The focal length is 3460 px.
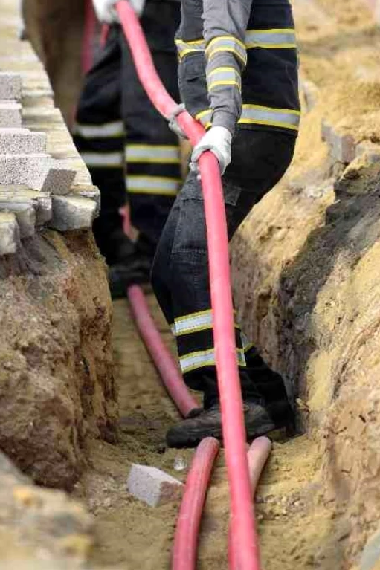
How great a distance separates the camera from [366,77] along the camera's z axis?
590 inches

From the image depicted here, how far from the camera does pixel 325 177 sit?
1391 centimetres

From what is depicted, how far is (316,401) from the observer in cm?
1189

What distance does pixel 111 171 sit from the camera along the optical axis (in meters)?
16.5

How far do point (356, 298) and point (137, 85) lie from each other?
3814 mm

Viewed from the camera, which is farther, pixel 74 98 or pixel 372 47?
pixel 74 98

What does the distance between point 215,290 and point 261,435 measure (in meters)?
1.76

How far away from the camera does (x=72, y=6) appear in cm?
2298

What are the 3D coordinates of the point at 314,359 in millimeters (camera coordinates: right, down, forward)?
(441, 264, 12272)

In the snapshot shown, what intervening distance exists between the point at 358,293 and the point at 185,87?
120cm

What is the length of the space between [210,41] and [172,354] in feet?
12.0

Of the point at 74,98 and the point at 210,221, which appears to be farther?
the point at 74,98

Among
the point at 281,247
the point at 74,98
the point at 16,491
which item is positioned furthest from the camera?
the point at 74,98

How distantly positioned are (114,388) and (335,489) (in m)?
2.21

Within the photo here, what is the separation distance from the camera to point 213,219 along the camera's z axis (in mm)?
10514

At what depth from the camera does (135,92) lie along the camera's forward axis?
1535 centimetres

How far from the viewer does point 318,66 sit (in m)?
15.8

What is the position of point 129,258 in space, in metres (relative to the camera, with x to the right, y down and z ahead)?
(-0.28, -0.12, 15.94)

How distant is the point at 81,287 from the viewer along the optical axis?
463 inches

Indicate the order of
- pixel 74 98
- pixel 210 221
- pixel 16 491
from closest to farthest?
pixel 16 491, pixel 210 221, pixel 74 98

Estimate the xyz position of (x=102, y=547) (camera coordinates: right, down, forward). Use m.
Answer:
(-0.26, 0.78, 10.22)

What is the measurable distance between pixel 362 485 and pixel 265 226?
422 cm
